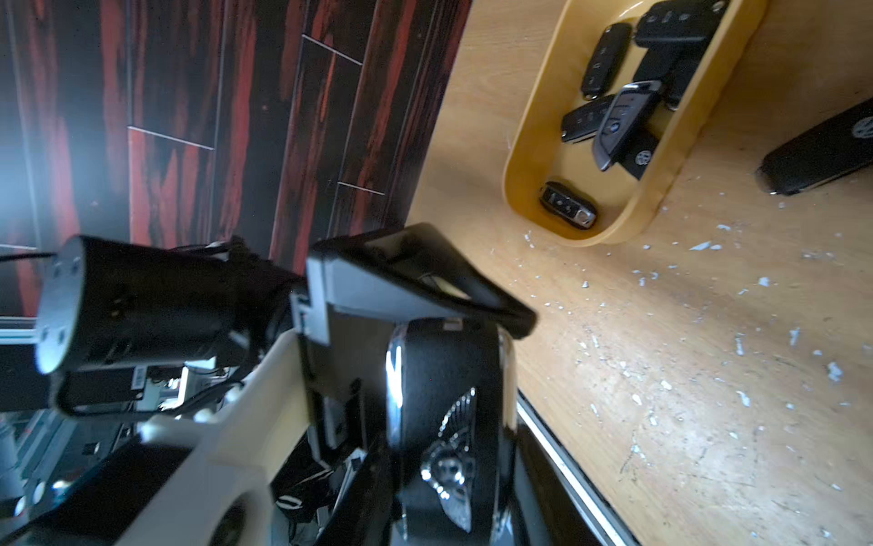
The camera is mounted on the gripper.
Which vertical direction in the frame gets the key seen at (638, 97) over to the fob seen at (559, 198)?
down
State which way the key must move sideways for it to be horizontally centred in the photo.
left
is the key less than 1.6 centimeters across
no
